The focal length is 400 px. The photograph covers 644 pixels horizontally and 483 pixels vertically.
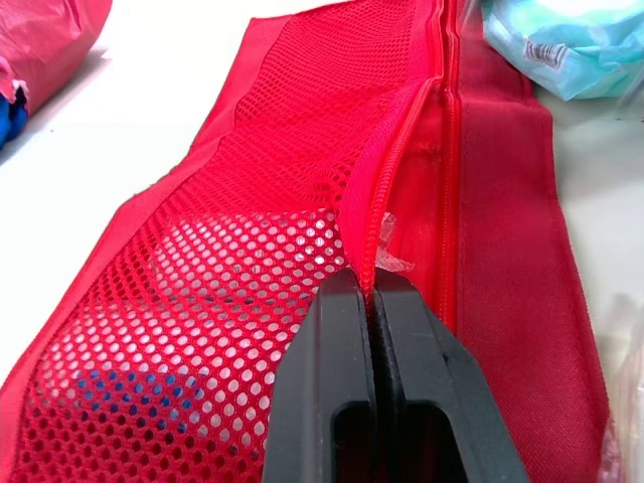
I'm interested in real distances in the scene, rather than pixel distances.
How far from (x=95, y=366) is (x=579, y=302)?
14.0 centimetres

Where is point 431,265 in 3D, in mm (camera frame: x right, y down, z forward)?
(33, 7, 121)

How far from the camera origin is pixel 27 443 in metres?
0.10

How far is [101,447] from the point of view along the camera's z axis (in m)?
0.10

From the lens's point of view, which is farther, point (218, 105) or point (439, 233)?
point (218, 105)

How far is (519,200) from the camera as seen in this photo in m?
0.14

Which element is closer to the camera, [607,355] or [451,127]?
[607,355]

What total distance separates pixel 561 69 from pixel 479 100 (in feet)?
0.14

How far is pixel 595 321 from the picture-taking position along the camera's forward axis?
0.12 metres

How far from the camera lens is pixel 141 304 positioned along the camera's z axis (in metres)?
0.12

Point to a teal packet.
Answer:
(564, 49)

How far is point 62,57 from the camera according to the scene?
1.166 ft

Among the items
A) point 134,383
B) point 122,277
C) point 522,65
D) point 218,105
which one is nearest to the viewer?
point 134,383

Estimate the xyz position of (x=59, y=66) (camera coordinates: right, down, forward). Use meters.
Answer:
(-0.242, -0.161, 0.357)

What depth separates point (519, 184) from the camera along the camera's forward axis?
5.68 inches

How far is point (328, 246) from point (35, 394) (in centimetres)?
9.4

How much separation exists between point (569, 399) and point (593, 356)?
0.01m

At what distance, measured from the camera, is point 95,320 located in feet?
0.41
